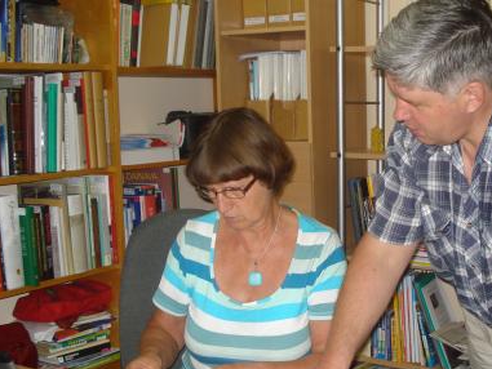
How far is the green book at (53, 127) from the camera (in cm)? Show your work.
Edge pixels: (52, 83), (52, 172)
Actual size ≈ 31.9 cm
Size in the image = 172 − 83 = 89 px
Focal length ≈ 730 px
Depth = focal length × actual size / size in the image = 730 × 31.9 / 89 = 261.7 cm
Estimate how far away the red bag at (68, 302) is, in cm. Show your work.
Edge pixels: (13, 317), (112, 293)
Actual size ≈ 37.9 cm
Size in the image = √((112 − 13)² + (317 − 293)²) = 102 px
Depth = focal length × actual size / size in the image = 730 × 37.9 / 102 = 271.2 cm
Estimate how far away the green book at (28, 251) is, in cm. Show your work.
Edge pixels: (25, 206), (32, 285)
Actual size ≈ 27.9 cm
Size in the image = √((32 − 25)² + (285 − 206)²) = 79 px
Depth = focal length × actual size / size in the image = 730 × 27.9 / 79 = 257.8 cm
